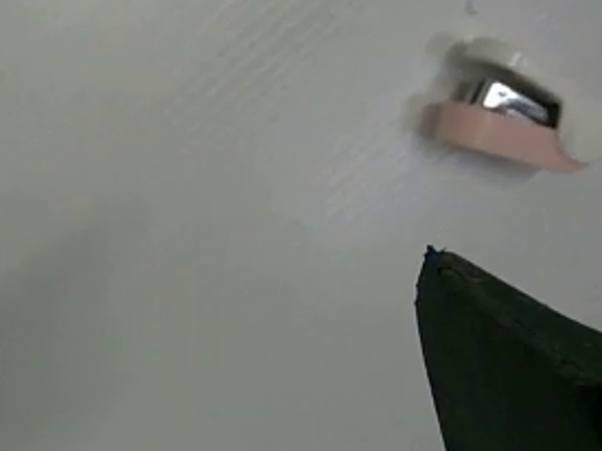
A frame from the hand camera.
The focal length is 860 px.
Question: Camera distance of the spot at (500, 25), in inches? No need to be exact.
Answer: 14 inches

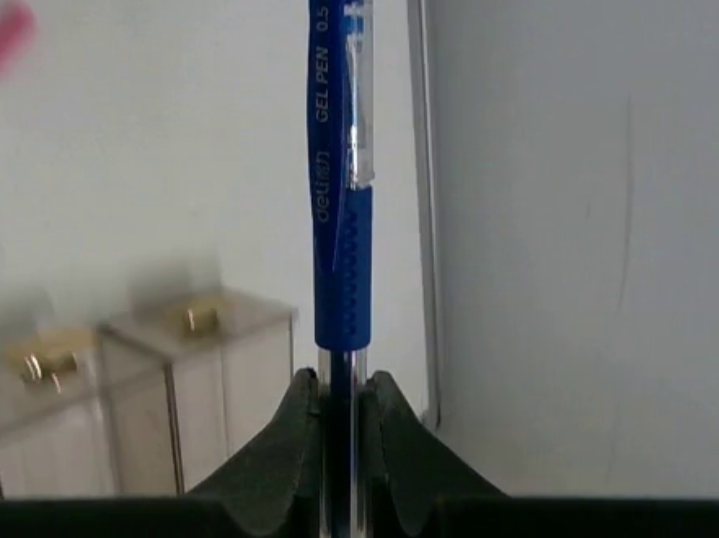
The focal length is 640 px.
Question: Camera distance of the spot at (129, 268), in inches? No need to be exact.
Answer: 13 inches

